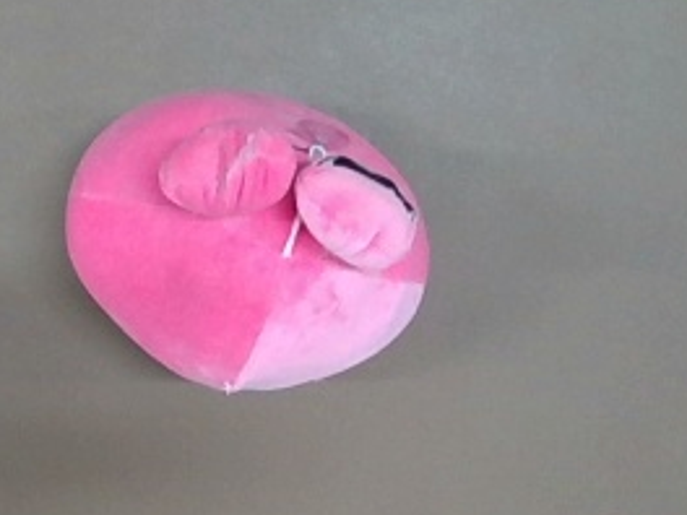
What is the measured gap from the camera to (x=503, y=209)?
1.997 feet

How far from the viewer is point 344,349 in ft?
1.581

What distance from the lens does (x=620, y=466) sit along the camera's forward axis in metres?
0.636

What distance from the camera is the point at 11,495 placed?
0.596 m

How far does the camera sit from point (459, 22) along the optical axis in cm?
59.3

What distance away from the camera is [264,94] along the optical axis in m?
0.543

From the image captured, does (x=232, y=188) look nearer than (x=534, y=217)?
Yes

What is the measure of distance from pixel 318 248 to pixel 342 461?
216 mm

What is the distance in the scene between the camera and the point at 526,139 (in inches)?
23.84

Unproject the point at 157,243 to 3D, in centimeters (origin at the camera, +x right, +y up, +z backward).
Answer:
(-8.6, 0.6, -46.0)

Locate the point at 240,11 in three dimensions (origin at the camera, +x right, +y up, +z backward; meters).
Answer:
(-0.059, 0.138, -0.579)

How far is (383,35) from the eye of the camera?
23.22 inches

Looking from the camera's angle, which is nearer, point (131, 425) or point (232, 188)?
point (232, 188)

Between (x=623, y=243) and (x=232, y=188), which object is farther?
(x=623, y=243)

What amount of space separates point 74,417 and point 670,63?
40.6 cm

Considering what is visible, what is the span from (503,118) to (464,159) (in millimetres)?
32

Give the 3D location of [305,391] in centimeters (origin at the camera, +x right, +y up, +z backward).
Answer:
(-2.4, -8.2, -60.9)

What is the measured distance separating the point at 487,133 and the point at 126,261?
236 millimetres

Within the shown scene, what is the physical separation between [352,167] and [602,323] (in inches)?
9.97

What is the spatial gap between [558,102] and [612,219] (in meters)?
0.076

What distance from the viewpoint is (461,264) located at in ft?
2.000
